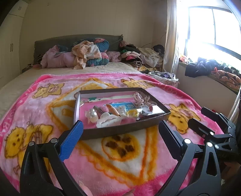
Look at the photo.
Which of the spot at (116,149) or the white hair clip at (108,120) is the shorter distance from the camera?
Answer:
The spot at (116,149).
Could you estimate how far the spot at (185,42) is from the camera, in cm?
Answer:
About 176.0 centimeters.
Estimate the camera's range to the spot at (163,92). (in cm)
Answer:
About 53.1 centimeters.
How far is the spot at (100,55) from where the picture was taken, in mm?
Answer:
About 1147 millimeters.
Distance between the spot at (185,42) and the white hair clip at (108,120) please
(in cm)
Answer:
About 282.0 centimeters.
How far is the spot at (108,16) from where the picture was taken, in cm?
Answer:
About 165.3 centimeters.
